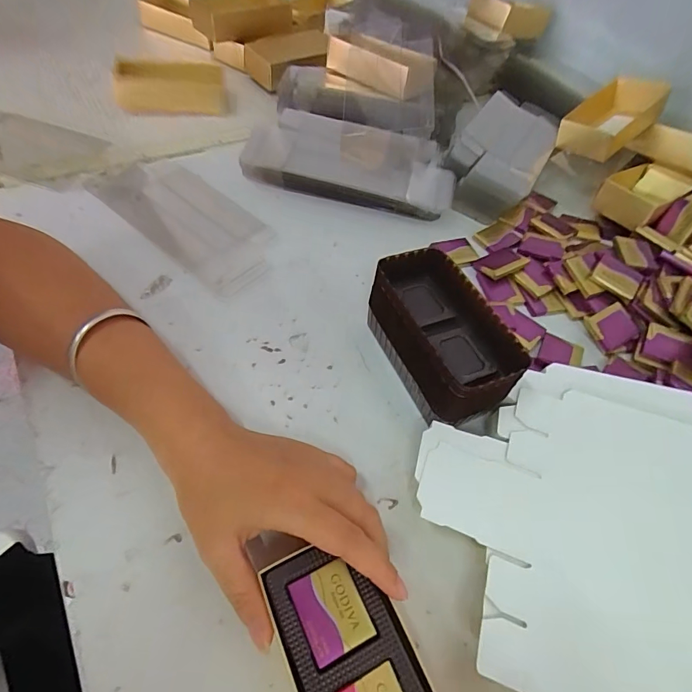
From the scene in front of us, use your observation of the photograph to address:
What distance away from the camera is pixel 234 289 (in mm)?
358

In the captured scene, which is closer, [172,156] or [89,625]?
[89,625]

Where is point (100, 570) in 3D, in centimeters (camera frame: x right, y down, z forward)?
(-13.6, 12.5, 23.1)

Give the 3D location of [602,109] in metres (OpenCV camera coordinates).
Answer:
(0.294, -0.269, 0.505)

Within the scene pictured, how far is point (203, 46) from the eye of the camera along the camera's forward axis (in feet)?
1.91

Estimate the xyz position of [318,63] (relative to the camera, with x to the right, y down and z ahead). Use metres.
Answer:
(-0.034, -0.340, 0.530)

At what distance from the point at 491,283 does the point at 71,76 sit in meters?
0.54

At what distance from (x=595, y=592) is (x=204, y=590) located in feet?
0.71

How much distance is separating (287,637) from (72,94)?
0.60m

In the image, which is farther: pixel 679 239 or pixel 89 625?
pixel 679 239

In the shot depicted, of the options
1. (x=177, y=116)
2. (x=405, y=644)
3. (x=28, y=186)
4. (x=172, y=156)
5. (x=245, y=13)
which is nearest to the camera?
(x=405, y=644)

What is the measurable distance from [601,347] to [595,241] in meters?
0.14

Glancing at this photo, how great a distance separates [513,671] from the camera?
8.00 inches

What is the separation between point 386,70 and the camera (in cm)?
46.0

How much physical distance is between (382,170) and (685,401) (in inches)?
12.38

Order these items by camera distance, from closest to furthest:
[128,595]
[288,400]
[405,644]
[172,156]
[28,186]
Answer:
[405,644] → [128,595] → [288,400] → [28,186] → [172,156]

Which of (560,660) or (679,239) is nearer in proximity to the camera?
(560,660)

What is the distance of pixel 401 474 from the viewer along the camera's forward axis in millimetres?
283

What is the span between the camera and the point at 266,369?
318 millimetres

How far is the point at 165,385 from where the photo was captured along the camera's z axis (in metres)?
0.26

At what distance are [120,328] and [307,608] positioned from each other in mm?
196

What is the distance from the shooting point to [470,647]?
9.03 inches

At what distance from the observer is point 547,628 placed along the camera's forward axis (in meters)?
0.22
